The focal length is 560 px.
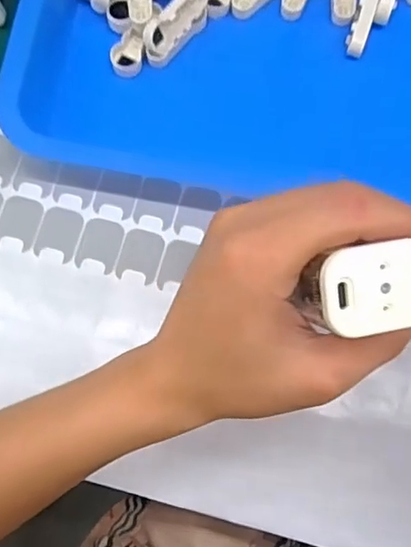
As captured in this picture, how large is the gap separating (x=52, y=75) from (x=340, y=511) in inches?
12.42

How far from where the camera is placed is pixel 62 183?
0.360 meters

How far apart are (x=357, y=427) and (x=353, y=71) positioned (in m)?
0.230

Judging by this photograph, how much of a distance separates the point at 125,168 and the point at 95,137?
27mm

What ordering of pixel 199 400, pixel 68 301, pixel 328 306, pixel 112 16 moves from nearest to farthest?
pixel 328 306
pixel 199 400
pixel 68 301
pixel 112 16

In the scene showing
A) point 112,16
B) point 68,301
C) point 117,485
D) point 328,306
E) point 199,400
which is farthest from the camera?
point 112,16

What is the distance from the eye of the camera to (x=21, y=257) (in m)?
0.345

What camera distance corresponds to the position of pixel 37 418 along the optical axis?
0.766 feet

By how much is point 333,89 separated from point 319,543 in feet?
0.941

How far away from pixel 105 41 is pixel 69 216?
11.9 centimetres

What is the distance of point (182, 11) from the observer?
0.373 meters

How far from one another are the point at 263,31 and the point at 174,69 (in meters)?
0.065

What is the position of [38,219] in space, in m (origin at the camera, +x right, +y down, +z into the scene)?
(-0.103, -0.031, 0.353)

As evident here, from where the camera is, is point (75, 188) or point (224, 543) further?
point (224, 543)

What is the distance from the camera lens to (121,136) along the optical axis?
0.371m

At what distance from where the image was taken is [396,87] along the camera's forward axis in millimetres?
375

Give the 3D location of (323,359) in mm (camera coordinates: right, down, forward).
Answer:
(43, 32, 199)

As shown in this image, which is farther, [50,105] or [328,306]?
[50,105]

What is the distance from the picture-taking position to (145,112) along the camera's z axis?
0.378m

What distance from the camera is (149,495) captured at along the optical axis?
30.7 cm

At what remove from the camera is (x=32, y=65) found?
0.353 metres

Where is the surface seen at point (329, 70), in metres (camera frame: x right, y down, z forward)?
(0.081, -0.129, 0.386)

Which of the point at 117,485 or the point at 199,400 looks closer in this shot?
the point at 199,400
